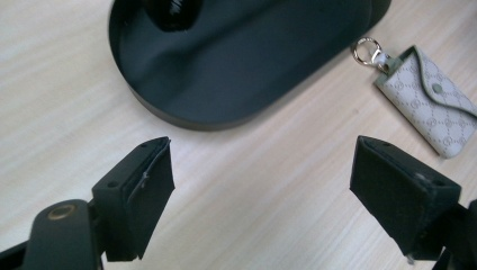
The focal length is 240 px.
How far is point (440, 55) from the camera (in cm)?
28.5
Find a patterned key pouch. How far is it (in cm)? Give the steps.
Pixel: (438, 109)
Edge pixels: (388, 57), (467, 140)
Size in pixels = √((467 − 388)² + (140 − 57)²) = 115 px
True size ≈ 11.2 cm
Depth = focal length × true size / size in pixels = 240 × 11.2 / 115 = 23.4 cm
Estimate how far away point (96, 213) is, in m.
0.065
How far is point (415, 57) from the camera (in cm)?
24.7
